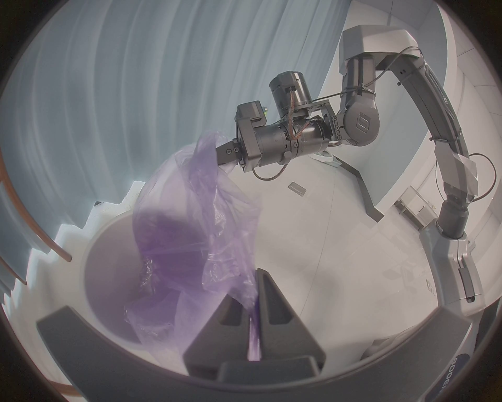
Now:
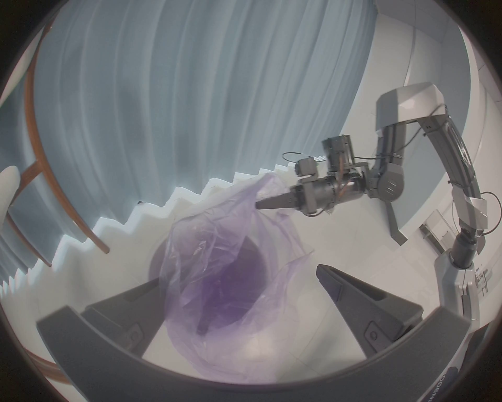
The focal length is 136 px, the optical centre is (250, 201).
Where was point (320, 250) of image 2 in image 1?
[292, 233]
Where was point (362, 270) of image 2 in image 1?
[340, 250]
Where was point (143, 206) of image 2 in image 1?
[101, 207]
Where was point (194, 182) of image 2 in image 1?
[151, 174]
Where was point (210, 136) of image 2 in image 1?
[164, 122]
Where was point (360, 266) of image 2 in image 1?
[337, 245]
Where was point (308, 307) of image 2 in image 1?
[285, 295]
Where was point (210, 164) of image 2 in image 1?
[167, 153]
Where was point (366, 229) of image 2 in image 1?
[341, 209]
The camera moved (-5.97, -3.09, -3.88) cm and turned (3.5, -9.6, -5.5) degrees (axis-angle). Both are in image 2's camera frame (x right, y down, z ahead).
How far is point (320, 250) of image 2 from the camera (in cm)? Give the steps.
Same point in image 1: (292, 233)
Lens distortion: too large to triangulate
Estimated depth ≈ 57.6 cm
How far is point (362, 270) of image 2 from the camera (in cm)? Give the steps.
Same point in image 1: (340, 250)
Lens distortion: too large to triangulate
Estimated depth ≈ 52.1 cm
